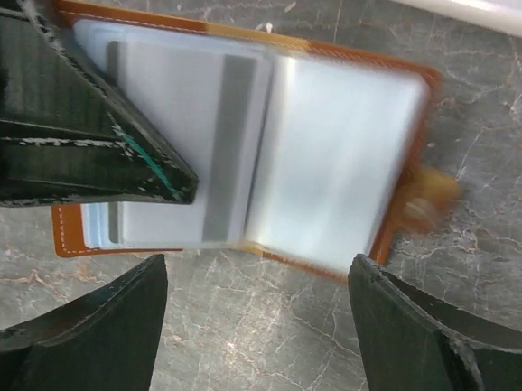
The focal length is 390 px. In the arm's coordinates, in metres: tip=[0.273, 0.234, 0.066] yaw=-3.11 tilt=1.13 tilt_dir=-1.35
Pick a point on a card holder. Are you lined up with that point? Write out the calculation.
Card holder: pixel (422, 194)
Spot straight below the gripper: (300, 271)
Gap right in the picture ≈ 0.061 m
Gap up in the picture ≈ 0.030 m
Picture right, in the arm's axes = (cos(yaw), sin(yaw)) = (cos(-3.11), sin(-3.11)) = (-1.000, -0.032)
Picture up, in the arm's axes = (-sin(yaw), cos(yaw)) = (0.032, -1.000)
Move = gap right × picture right + gap up × picture up = 0.061 × (-1.000, -0.032) + 0.030 × (0.032, -1.000) = (-0.060, -0.032) m
New position = tip + move = (0.273, 0.234) + (-0.060, -0.032) = (0.213, 0.202) m
Length of the move = √((-0.060)² + (-0.032)²) = 0.068 m
Lined up (within 0.02 m)? 0.068 ≥ 0.02, so no
